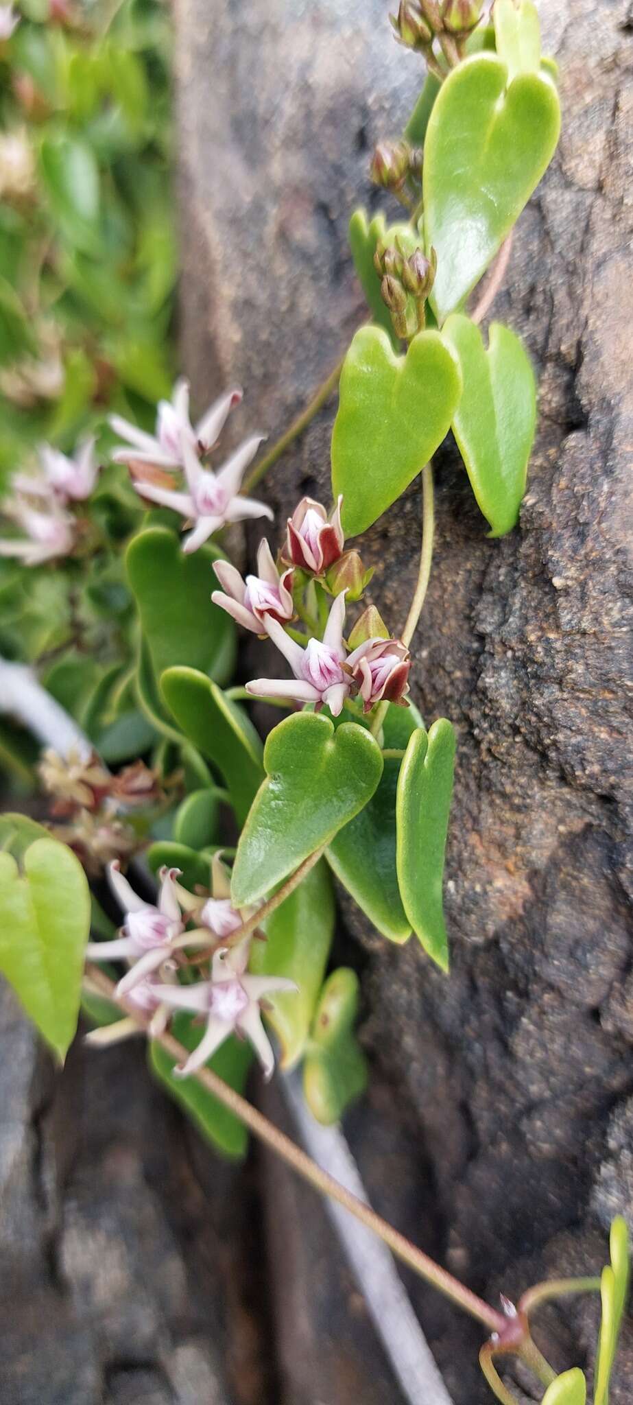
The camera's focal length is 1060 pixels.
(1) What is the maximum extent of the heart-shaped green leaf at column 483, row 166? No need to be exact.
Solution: 0.04 meters
